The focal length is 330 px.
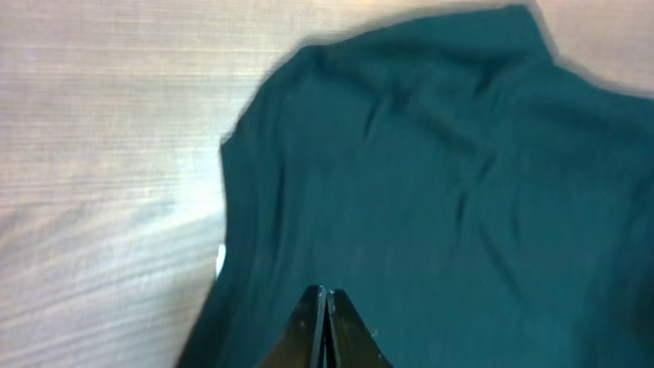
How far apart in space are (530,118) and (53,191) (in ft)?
1.28

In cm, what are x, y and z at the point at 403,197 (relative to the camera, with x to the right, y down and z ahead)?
(6.0, 1.0, 26.7)

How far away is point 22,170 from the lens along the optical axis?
0.676 feet

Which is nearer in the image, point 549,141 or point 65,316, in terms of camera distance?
point 65,316

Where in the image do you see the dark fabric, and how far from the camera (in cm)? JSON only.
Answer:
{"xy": [450, 184], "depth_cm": 28.0}

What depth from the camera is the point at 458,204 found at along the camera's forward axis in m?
0.28

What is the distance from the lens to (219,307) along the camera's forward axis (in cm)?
21.7

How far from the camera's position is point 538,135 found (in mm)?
315

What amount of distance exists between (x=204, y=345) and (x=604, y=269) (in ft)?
1.14

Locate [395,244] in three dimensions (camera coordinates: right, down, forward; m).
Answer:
(0.052, 0.046, 0.257)

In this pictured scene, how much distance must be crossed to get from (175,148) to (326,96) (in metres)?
0.12

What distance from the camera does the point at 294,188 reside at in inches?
9.71

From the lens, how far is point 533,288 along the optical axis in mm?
280

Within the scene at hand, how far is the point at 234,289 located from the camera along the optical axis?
0.22 meters

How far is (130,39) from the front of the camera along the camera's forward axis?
0.786 feet

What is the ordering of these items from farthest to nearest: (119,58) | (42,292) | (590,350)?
(590,350) > (119,58) > (42,292)

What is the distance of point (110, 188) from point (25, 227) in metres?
0.05
